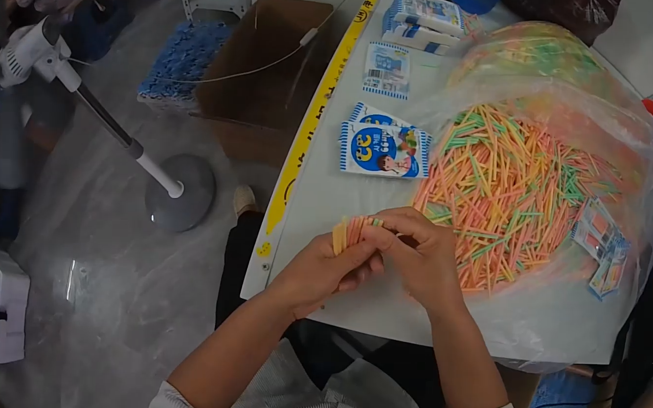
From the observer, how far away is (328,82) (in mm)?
385

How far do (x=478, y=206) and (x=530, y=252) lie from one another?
0.102m

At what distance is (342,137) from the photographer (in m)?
0.349

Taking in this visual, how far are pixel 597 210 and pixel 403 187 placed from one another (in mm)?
386

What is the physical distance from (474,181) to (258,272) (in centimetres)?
28.7

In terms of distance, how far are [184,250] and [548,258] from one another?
1.002 meters

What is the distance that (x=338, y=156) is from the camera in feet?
1.142

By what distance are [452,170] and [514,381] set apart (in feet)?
2.262

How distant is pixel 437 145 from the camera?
354 mm

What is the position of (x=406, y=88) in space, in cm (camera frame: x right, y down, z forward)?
(10.8, -16.7, 39.5)

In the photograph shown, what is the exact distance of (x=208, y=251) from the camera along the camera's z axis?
0.946 m

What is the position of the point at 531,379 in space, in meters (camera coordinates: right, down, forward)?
(0.563, 0.491, 0.589)

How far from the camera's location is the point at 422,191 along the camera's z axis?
1.135 ft

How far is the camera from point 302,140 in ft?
1.173

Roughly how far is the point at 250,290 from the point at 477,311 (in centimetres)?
26.9

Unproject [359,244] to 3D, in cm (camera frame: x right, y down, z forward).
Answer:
(3.0, 3.7, 27.3)

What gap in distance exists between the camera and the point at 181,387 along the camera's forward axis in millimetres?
235

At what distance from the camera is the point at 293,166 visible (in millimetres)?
346
